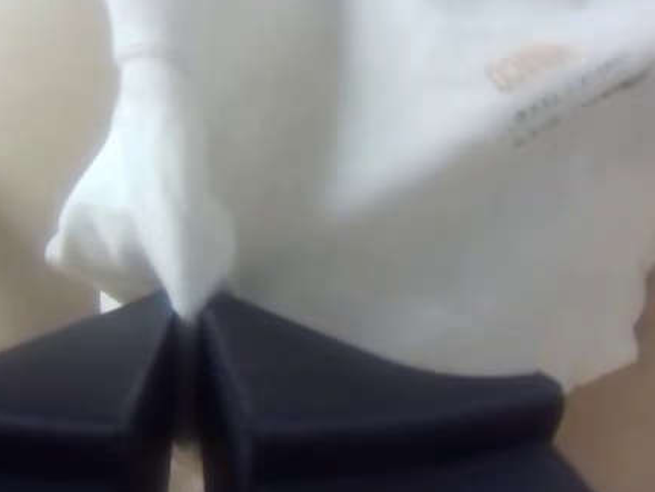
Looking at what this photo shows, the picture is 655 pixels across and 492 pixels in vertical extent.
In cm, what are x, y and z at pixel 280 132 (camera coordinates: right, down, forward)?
(-1.6, -3.9, 17.7)

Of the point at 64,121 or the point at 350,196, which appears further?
the point at 64,121

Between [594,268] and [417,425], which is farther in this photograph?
[594,268]

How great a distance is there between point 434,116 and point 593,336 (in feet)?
0.42

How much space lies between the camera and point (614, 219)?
0.680 feet

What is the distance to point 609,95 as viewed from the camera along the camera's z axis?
20.0cm

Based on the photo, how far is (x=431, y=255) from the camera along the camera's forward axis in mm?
190

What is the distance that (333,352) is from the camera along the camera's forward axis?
6.6 cm

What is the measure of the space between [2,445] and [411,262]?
16.4cm

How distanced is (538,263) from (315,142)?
0.10 meters

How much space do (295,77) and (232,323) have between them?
12.8 centimetres

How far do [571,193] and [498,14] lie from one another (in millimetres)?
78

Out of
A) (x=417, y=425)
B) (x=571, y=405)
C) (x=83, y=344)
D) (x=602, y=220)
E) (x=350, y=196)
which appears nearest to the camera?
(x=417, y=425)

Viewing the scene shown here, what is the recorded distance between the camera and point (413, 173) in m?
0.18

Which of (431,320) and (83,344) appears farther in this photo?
(431,320)

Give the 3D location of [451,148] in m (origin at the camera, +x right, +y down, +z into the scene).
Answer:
(0.045, -0.033, 0.181)

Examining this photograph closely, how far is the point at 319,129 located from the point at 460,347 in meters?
0.10

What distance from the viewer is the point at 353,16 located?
0.19m

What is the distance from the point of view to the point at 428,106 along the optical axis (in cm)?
18.4

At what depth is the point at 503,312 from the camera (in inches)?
7.85

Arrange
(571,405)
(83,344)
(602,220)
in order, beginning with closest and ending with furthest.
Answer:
(83,344) < (602,220) < (571,405)

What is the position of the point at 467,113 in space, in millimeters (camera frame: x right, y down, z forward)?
(52, -45, 181)

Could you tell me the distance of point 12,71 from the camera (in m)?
0.22
